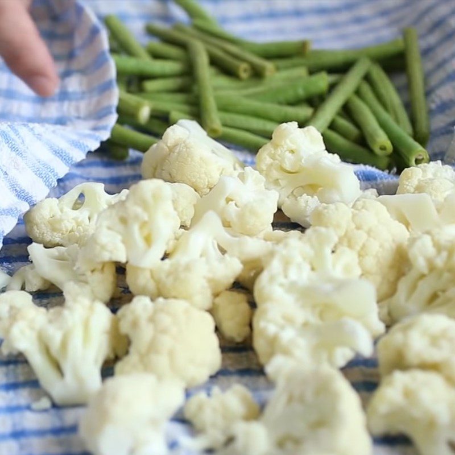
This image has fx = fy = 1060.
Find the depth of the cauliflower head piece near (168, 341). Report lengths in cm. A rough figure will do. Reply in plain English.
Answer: Depth: 38 centimeters.
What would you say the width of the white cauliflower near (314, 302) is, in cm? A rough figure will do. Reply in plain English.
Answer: Something like 5 centimeters.
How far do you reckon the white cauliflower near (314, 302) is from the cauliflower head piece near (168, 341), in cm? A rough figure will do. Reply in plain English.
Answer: They're about 6 centimeters apart.
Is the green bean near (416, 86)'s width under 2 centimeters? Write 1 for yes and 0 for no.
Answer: 1
